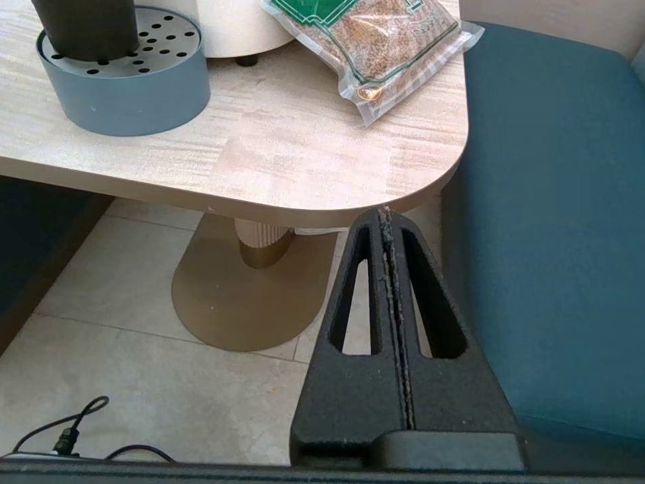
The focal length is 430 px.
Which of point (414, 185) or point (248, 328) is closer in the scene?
point (414, 185)

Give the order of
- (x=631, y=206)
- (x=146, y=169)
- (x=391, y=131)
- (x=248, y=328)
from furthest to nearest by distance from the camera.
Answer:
1. (x=248, y=328)
2. (x=631, y=206)
3. (x=391, y=131)
4. (x=146, y=169)

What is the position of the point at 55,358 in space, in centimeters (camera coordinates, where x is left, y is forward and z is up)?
(58.8, 97.3, -25.7)

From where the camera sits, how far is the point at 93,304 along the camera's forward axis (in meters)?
1.059

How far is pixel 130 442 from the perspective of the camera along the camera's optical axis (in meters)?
0.878

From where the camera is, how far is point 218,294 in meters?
1.102

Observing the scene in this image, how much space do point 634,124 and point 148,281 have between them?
1.240 meters

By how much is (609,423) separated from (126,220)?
3.884 ft

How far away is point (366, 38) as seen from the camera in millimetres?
380

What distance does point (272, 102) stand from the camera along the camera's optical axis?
39.3 cm

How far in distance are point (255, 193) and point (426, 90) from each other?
8.59 inches

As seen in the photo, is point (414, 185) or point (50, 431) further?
point (50, 431)

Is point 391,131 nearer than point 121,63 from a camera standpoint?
No

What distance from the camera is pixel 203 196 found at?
0.315 metres

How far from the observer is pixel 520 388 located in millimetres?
573

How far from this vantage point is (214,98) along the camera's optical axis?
15.39 inches

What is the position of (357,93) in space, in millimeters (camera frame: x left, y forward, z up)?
(-29, 366, 125)

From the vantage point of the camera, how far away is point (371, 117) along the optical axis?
0.371m

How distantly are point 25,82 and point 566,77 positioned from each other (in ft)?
3.869

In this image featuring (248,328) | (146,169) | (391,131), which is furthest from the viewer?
(248,328)

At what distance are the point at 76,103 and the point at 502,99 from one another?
0.948m

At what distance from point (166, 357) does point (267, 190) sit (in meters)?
0.795

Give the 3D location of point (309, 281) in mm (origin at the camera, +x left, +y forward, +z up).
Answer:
(35, 1146, -103)
